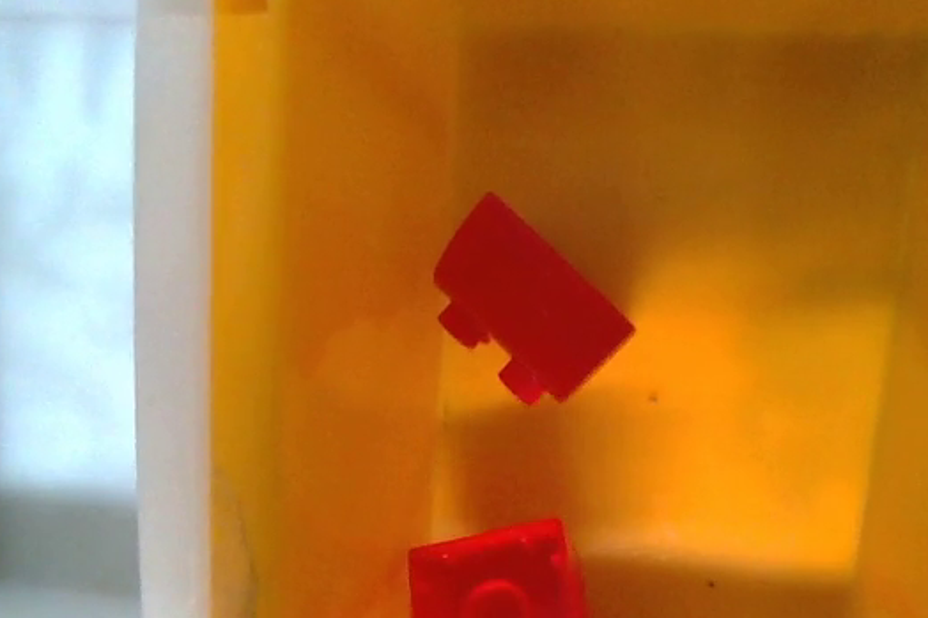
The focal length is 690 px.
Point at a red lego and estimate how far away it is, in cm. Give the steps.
Pixel: (518, 294)
Endpoints: (451, 242), (589, 374)
Apparent span = √((589 - 451)² + (374 - 242)²) = 191 px
True span ≈ 3.3 cm
Depth = focal length × true span / apparent span = 690 × 3.3 / 191 = 11.9 cm
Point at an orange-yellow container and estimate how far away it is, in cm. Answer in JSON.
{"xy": [817, 183], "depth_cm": 14.3}
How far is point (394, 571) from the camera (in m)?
0.141
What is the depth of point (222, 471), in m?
0.089
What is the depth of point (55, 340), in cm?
17.4
